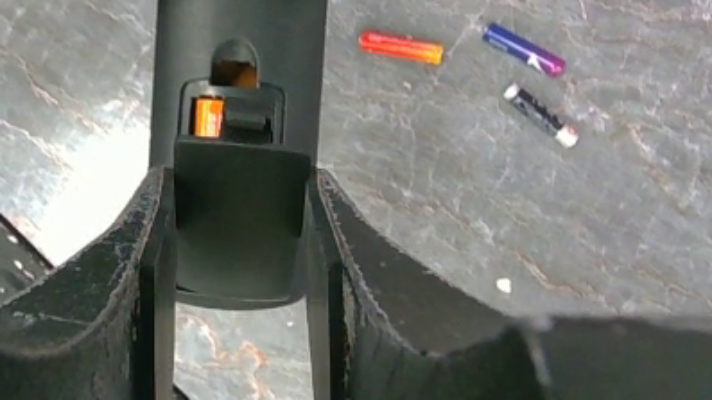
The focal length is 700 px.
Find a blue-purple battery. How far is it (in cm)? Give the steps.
Pixel: (495, 36)
Edges: (487, 30), (563, 71)
Size in pixels = √((563 - 487)² + (71 - 30)²) = 86 px
True size ≈ 4.3 cm
Depth = focal length × true size / size in pixels = 700 × 4.3 / 86 = 35.0 cm
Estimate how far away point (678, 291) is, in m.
0.344
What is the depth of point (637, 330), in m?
0.034
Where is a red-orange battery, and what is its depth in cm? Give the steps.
Pixel: (388, 45)
Edges: (359, 40), (443, 55)
Size in pixels = √((443 - 359)² + (55 - 40)²) = 85 px
True size ≈ 4.4 cm
Depth = focal length × true size / size in pixels = 700 × 4.4 / 85 = 36.2 cm
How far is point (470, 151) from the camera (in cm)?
36.4
